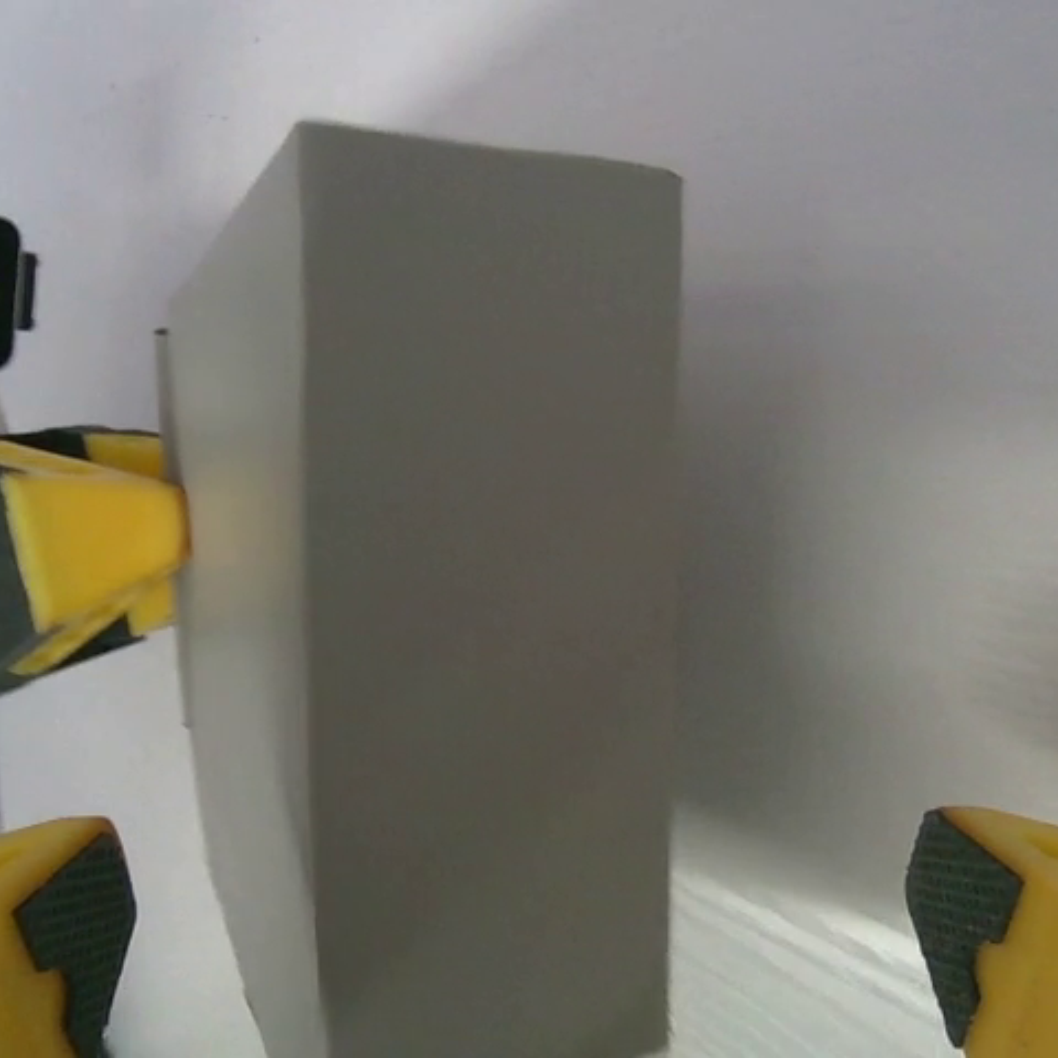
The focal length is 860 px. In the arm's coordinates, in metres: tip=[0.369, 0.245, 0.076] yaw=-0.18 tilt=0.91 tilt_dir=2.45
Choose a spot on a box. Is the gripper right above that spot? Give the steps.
Box: at (468, 640)
Going straight down, the gripper lands at: (791, 747)
Offset right in the picture ≈ 0.008 m (measured in the arm's xy plane; from this camera angle, the point appears left of the landing spot)
Offset up in the picture ≈ 0.026 m
Picture right, in the arm's axes = (cos(yaw), sin(yaw)) = (cos(-0.18), sin(-0.18)) = (0.984, -0.179)
Picture up, in the arm's axes = (-sin(yaw), cos(yaw)) = (0.179, 0.984)
Move = offset right × picture right + offset up × picture up = 0.008 × (0.984, -0.179) + 0.026 × (0.179, 0.984) = (0.013, 0.024) m
Target = tip + move = (0.369, 0.245) + (0.013, 0.024) = (0.382, 0.269) m
Length of the move = √(0.013² + 0.024²) = 0.027 m
Lined up (within 0.02 m)? 0.027 ≥ 0.02, so no
